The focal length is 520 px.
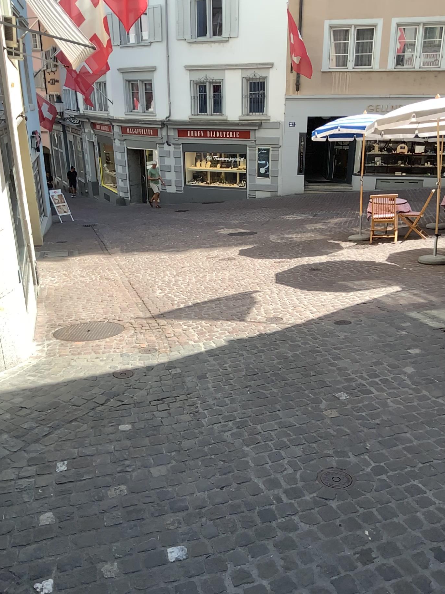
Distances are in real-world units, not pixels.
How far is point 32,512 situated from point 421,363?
294 centimetres

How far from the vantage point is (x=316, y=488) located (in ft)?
8.55

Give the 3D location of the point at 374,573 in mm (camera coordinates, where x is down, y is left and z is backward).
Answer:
(1091, -601, -2056)

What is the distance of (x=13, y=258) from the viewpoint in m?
4.26

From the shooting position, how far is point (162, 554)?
2240mm

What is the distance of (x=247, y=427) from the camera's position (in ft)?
10.7

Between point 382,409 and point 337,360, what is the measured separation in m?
0.89

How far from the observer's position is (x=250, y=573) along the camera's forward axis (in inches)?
82.9

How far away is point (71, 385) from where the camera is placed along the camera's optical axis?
155 inches

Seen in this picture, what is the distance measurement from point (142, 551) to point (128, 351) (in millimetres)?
2514

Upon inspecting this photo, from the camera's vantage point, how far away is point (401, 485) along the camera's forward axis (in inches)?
101

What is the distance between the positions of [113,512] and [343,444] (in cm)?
132

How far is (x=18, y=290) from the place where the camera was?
435 cm

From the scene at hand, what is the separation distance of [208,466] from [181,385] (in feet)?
3.65

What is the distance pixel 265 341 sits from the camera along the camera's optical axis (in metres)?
4.73

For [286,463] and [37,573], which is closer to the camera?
[37,573]

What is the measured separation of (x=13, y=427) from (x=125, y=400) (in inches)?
29.6

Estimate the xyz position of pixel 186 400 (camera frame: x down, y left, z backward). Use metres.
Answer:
(0.73, 0.25, -3.67)

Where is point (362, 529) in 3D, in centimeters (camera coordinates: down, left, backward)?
(102, -62, -229)
